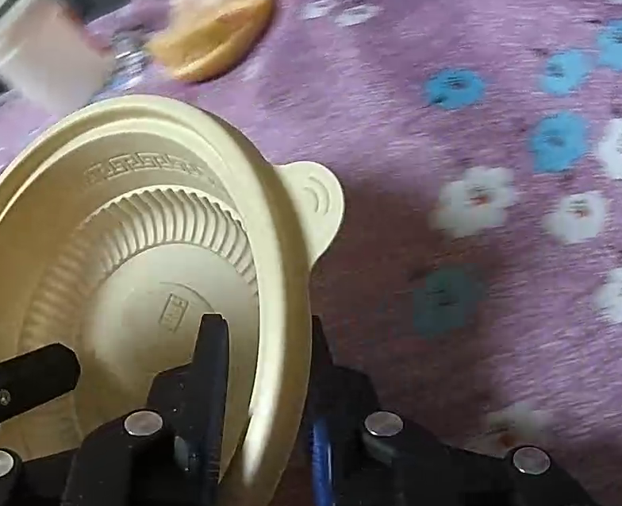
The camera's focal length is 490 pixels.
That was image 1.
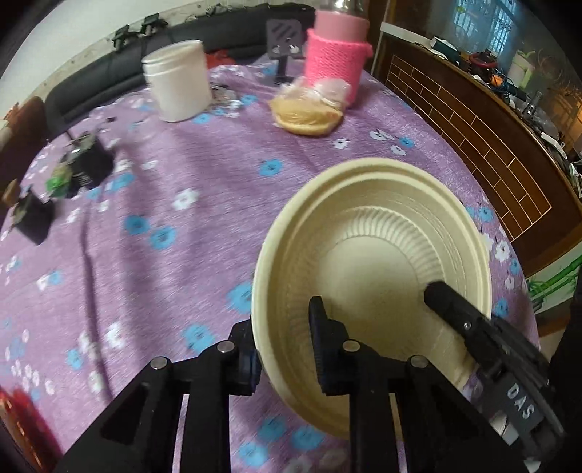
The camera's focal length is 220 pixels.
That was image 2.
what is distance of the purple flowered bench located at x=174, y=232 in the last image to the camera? Roughly 16.8 cm
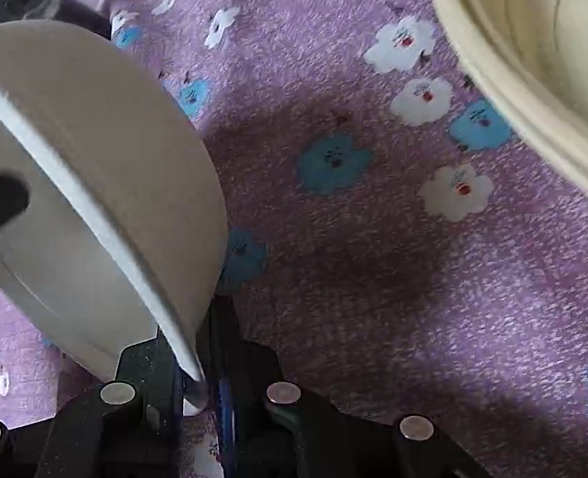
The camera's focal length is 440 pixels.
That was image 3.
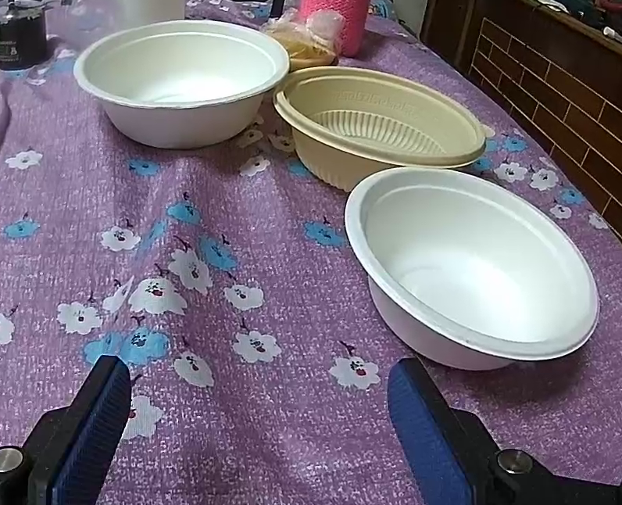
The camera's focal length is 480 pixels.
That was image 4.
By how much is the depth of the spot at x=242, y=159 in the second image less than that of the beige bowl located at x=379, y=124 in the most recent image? 15.9 cm
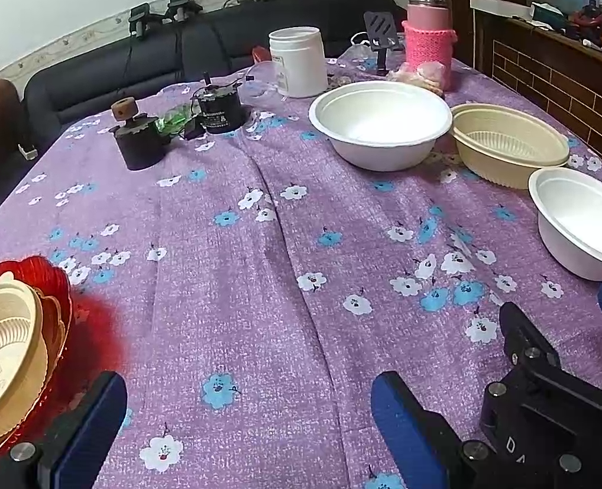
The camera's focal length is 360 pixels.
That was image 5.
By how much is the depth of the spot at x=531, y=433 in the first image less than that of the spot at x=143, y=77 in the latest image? 120.2 cm
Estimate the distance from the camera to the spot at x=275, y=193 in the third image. Roughly 16.0 cm
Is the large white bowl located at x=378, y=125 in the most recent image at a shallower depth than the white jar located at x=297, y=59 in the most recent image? Yes
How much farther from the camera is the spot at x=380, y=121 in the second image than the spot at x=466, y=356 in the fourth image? 6.6 cm
